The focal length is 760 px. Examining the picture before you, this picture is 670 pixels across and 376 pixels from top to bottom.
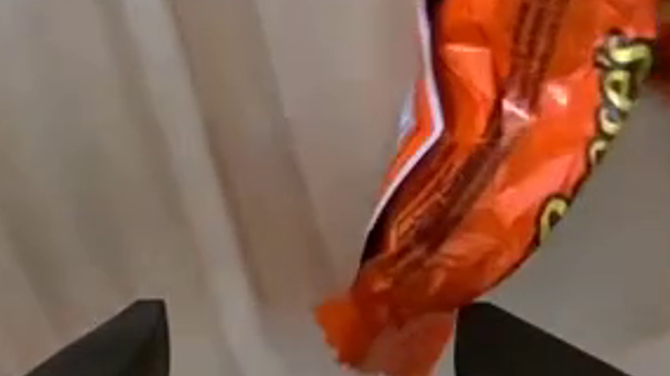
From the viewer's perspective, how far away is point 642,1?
0.100m

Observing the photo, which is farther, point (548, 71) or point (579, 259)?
point (579, 259)

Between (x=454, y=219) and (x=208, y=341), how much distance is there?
0.044 m

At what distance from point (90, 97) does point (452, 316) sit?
0.060 metres

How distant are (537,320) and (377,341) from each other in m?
0.039

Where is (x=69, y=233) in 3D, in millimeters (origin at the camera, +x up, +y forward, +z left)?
(-7, 111, 40)

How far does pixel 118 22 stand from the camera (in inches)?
4.22

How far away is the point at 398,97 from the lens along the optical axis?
0.395 feet

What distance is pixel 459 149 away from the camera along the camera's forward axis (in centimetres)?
10.3

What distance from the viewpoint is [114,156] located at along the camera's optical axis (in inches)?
4.35

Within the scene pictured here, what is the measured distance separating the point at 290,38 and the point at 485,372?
0.055m

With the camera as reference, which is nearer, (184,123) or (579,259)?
(184,123)

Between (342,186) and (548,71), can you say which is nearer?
(548,71)

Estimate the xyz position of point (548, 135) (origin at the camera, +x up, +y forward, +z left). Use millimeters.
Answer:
(7, 102, -27)

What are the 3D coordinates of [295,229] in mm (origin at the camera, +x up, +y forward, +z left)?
(-7, 120, 7)

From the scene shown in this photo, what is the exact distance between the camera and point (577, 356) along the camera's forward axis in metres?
0.088

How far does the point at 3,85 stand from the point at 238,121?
3.4 cm

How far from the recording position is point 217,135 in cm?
11.4

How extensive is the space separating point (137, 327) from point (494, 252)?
48 millimetres

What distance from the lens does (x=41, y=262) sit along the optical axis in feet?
0.363

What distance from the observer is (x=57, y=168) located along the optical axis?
0.357 ft
